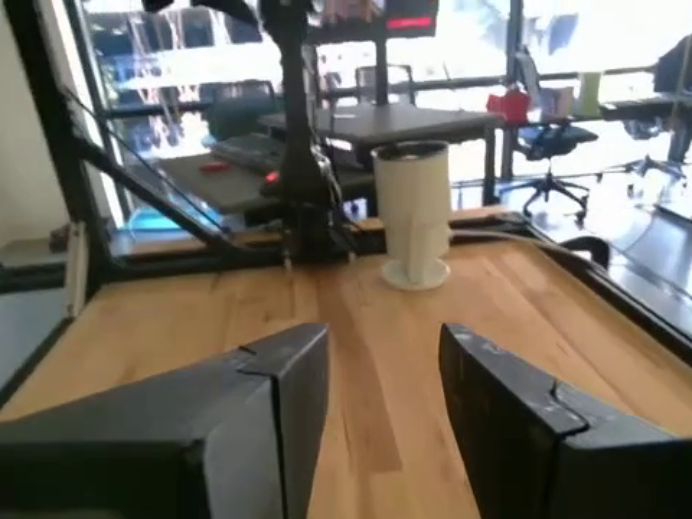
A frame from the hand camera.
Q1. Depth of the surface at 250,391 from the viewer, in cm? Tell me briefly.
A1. About 6.1 cm from the camera.

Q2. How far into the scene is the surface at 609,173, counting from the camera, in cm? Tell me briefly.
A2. 355.4 cm or so.

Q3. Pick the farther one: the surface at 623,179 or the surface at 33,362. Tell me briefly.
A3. The surface at 623,179 is the farther one.

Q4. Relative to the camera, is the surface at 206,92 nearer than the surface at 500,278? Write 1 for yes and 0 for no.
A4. 0

